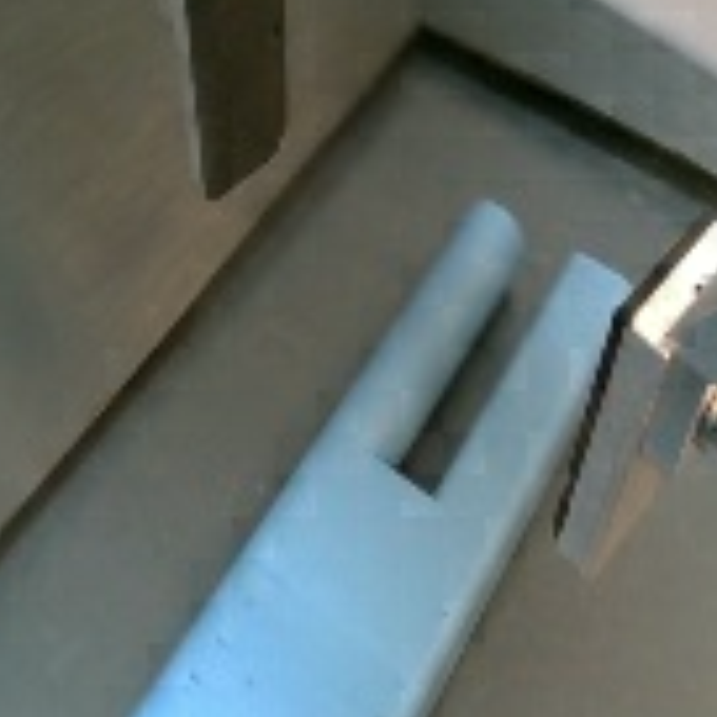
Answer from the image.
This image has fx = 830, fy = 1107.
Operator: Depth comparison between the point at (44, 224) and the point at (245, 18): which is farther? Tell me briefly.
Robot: That's the point at (44, 224).
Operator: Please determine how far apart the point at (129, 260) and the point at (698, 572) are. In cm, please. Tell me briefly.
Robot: Straight line: 16.3 centimetres.
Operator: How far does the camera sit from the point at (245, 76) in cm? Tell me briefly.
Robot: I'd estimate 16.0 centimetres.
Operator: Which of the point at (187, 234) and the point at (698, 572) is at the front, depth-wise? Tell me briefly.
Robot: Pretty sure it's the point at (698, 572).
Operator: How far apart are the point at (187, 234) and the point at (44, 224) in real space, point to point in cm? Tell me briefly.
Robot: About 4.1 centimetres.
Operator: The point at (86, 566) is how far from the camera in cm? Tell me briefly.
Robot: Looks like 21.0 centimetres.
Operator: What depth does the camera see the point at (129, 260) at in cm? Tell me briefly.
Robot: Its depth is about 23.2 centimetres.
